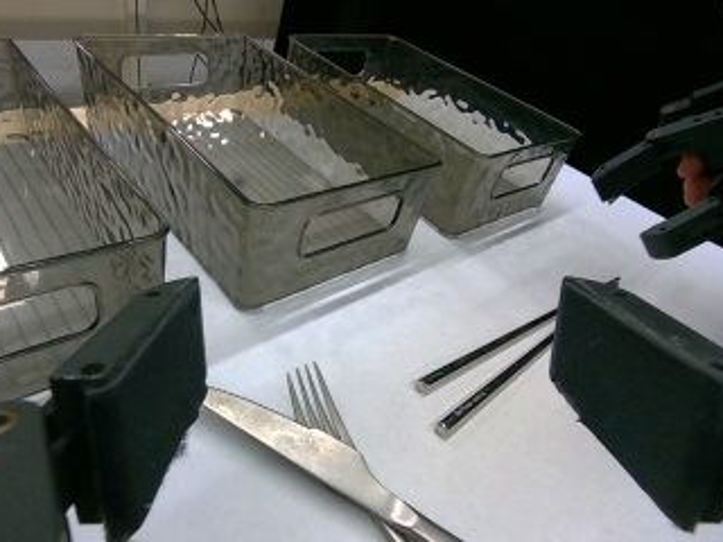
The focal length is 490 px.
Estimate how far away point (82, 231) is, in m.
0.31
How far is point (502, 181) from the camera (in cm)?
40.0
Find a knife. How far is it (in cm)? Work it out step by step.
Location: (319, 455)
Opposite edges: (321, 482), (345, 446)
Apparent span = sqrt((345 - 321)^2 + (482 - 446)^2) = 43 px
True span ≈ 1.9 cm
Depth = focal length * true span / apparent span = 490 * 1.9 / 43 = 21.7 cm
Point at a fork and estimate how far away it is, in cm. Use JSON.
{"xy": [315, 409], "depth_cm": 25.2}
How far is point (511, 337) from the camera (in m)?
0.33
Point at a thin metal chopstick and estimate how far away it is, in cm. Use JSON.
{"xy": [448, 371], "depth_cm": 28.9}
